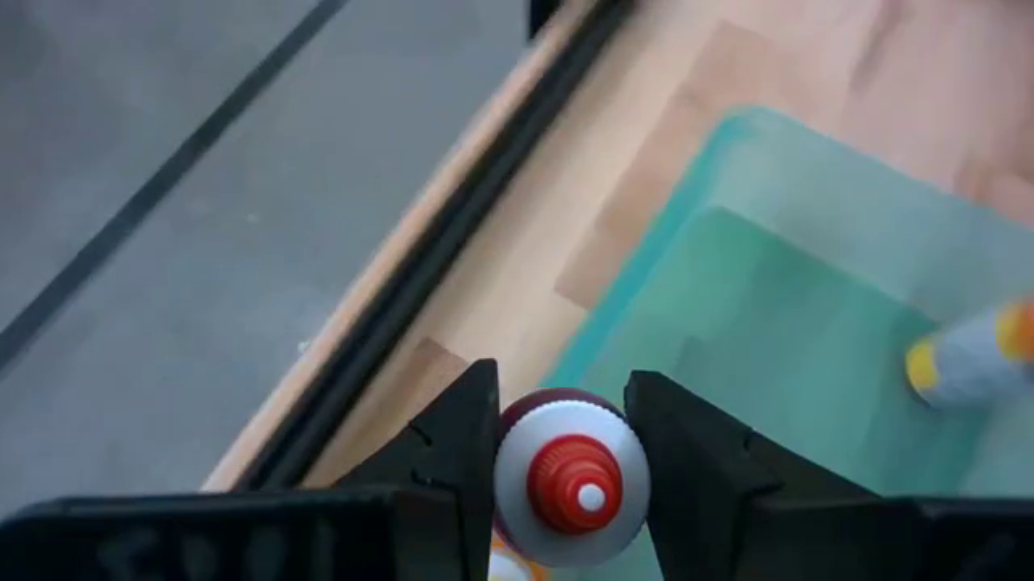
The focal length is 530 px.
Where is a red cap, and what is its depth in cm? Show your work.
Pixel: (575, 470)
Opposite edges: (574, 434), (574, 533)
Size in the image = 533 - 434 = 99 px
Real size ≈ 1.5 cm
Distance = focal length * real size / size in the image = 530 * 1.5 / 99 = 8.0 cm
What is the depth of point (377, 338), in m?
0.25
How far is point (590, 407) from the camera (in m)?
0.09
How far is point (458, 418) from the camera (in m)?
0.08
